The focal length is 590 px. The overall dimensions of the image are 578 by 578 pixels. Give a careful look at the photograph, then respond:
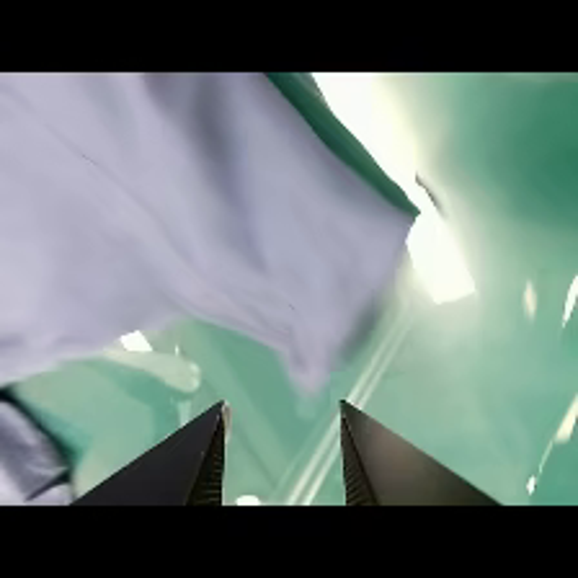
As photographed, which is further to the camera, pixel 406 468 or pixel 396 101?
pixel 396 101

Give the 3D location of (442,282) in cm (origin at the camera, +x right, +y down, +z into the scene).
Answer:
(7.3, -1.5, 22.5)

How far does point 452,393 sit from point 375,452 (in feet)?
0.44

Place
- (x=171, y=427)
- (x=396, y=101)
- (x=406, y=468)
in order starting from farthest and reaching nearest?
(x=171, y=427)
(x=396, y=101)
(x=406, y=468)

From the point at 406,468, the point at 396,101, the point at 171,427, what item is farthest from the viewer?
the point at 171,427

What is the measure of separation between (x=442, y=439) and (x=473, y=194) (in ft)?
0.38

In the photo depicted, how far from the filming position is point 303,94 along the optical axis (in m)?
0.21

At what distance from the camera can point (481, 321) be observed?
0.745ft

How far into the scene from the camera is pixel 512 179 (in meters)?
0.20

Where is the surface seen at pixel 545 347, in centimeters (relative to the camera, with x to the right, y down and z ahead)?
(11.0, 1.0, 22.1)

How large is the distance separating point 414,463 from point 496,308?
12.0 cm

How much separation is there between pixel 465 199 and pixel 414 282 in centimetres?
3.9

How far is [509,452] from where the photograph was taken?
0.835 feet

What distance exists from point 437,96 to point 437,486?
0.439ft

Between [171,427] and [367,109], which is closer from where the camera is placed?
[367,109]

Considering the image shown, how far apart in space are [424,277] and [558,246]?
0.05 m

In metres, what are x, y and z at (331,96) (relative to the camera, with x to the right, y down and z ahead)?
(0.028, -0.079, 0.207)

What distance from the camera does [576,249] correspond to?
0.648ft

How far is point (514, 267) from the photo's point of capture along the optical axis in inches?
8.27

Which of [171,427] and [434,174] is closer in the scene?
[434,174]

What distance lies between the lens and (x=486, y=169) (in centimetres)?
19.7

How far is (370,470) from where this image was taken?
128 mm

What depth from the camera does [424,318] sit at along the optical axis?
0.24 metres
